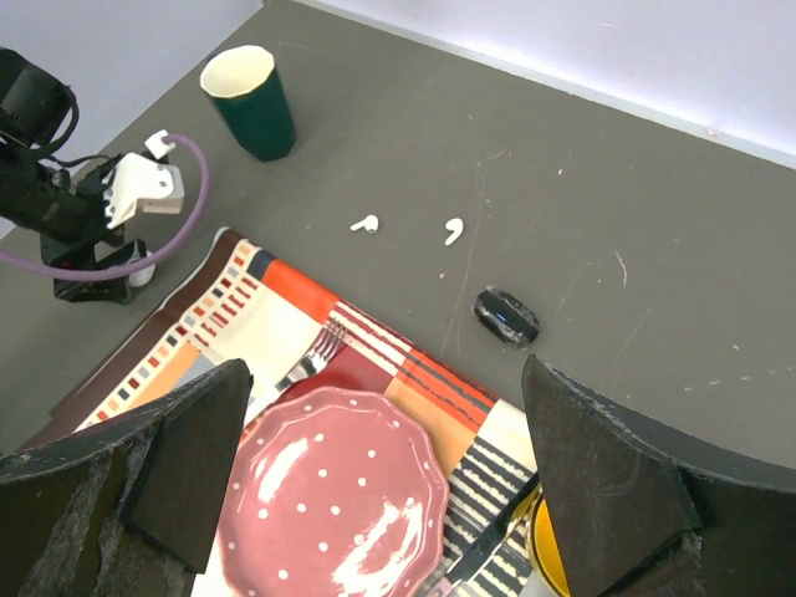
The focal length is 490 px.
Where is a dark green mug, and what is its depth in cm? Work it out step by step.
Pixel: (239, 80)
Endpoints: (221, 113), (284, 94)
Size in pixels = sqrt((284 - 221)^2 + (113 - 94)^2) = 66 px
Real size ≈ 7.4 cm
Distance from the camera = focal length * real size / size in pixels = 490 * 7.4 / 66 = 54.9 cm
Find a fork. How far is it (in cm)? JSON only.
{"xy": [319, 355], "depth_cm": 48.3}
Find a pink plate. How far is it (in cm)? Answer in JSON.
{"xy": [336, 504], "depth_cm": 41.2}
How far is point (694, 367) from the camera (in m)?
0.434
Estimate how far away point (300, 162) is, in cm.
61.1
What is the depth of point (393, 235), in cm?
54.2
